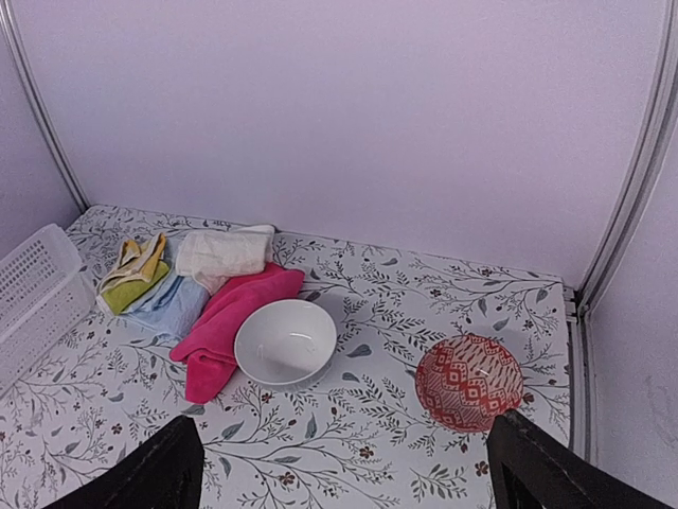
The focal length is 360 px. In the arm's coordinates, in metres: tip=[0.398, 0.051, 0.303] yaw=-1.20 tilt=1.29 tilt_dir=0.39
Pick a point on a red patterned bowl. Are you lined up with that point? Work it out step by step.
Red patterned bowl: pixel (469, 379)
Where the gripper would land if lowered vertically: below the picture
Error right in the picture: about 0.124 m
Error up in the picture: about 0.156 m
Picture right, in the arm's axes = (cos(yaw), sin(yaw)) = (cos(-1.20), sin(-1.20)) = (0.362, -0.932)
Picture up, in the arm's axes = (-sin(yaw), cos(yaw)) = (0.932, 0.362)
Move = error right * picture right + error up * picture up = 0.124 * (0.362, -0.932) + 0.156 * (0.932, 0.362) = (0.190, -0.059) m
Target = tip + move = (0.398, 0.051) + (0.190, -0.059) = (0.588, -0.008) m
Distance to move = sqrt(0.190^2 + (-0.059)^2) = 0.199 m
Lined up (within 0.02 m)? 0.199 >= 0.02, so no
